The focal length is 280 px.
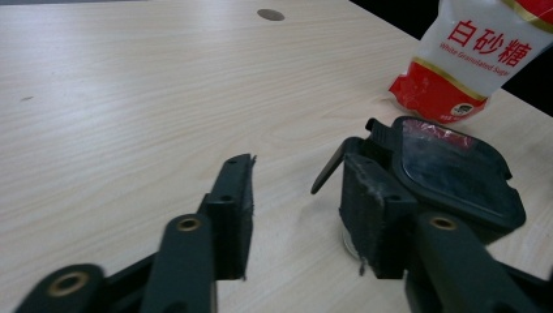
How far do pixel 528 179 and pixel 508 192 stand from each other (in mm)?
220

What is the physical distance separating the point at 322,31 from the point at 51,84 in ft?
1.275

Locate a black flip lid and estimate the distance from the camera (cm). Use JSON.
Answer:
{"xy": [450, 176], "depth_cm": 16.3}

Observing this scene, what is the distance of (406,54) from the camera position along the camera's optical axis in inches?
19.28

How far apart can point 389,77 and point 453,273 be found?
41.0 centimetres

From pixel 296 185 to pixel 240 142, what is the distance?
67 millimetres

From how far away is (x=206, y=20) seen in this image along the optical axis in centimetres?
42.2

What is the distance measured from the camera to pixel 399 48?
19.62 inches

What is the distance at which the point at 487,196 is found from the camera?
0.155 meters

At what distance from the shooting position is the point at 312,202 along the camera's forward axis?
0.774 ft

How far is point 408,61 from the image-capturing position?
1.538 feet

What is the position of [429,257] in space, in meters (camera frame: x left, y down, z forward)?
(-0.033, 0.022, 0.061)

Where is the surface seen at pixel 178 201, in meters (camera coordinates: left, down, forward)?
(0.074, 0.034, 0.212)

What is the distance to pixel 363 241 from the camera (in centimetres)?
8.5

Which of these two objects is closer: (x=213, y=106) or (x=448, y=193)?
(x=448, y=193)

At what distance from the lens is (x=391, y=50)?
0.485 metres

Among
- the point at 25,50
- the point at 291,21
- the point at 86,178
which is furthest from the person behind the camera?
the point at 291,21

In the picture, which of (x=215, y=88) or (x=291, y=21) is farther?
(x=291, y=21)
